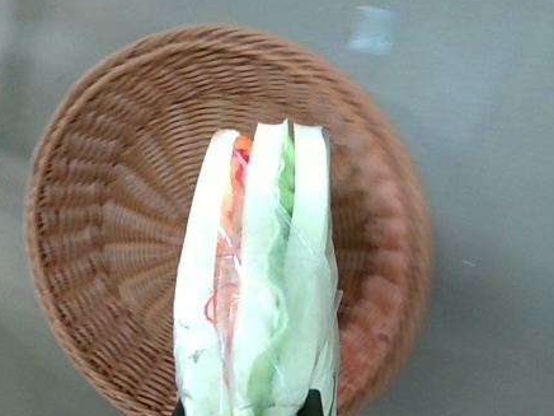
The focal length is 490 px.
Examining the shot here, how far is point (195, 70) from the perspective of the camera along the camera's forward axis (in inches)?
13.66

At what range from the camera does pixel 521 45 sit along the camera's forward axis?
1.079 ft

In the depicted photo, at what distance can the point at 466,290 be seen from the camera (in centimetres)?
35.5

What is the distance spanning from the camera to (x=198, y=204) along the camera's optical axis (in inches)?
6.68

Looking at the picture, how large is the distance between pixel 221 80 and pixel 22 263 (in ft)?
0.85

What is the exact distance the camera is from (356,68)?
357 mm

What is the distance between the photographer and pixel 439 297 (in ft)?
1.18

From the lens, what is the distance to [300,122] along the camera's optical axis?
35.8 cm

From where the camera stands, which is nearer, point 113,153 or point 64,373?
point 113,153

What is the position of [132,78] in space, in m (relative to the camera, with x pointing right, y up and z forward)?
(-0.100, 0.090, 0.347)

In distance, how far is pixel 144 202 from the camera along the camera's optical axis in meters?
0.40

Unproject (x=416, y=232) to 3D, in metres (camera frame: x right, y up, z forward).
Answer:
(0.086, -0.015, 0.303)

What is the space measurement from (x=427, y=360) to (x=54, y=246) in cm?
30.1

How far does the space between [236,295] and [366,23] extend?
0.27 metres

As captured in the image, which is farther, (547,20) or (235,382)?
(547,20)

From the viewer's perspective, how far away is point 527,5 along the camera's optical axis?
0.33 meters

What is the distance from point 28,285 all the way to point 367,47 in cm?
35.9

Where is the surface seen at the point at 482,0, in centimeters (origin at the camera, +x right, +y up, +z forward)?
(13.7, 13.7, 33.2)

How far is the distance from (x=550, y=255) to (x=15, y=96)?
444 millimetres

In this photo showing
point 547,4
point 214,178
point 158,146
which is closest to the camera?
point 214,178

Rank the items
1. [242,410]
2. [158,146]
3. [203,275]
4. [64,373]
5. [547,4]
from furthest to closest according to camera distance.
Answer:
[64,373] > [158,146] > [547,4] > [203,275] > [242,410]

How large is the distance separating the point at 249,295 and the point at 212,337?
16 mm

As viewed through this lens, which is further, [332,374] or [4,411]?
[4,411]
